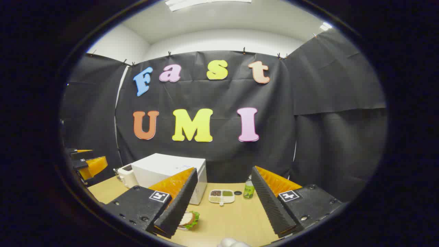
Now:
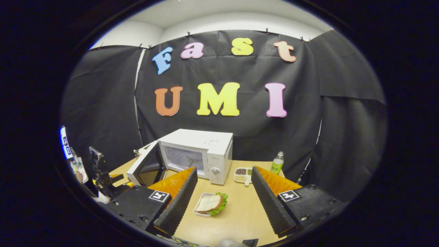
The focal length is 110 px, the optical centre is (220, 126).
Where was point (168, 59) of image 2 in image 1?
[148, 80]
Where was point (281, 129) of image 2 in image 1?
[255, 152]
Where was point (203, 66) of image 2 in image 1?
[179, 90]
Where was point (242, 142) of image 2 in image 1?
[216, 166]
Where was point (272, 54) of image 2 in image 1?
[245, 77]
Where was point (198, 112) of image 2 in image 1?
[173, 138]
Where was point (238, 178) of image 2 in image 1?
[213, 199]
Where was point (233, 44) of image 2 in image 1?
[209, 68]
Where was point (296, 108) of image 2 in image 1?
[269, 130]
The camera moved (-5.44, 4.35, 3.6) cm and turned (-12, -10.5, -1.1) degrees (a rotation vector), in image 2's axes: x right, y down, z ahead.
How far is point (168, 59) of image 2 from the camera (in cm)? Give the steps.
Match in image 1: (148, 80)
Lens distortion: too large to triangulate
Depth by eye ~ 82.0 cm
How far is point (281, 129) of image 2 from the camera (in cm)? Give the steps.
Match in image 1: (255, 152)
Lens distortion: too large to triangulate
Depth by eye ~ 78.2 cm
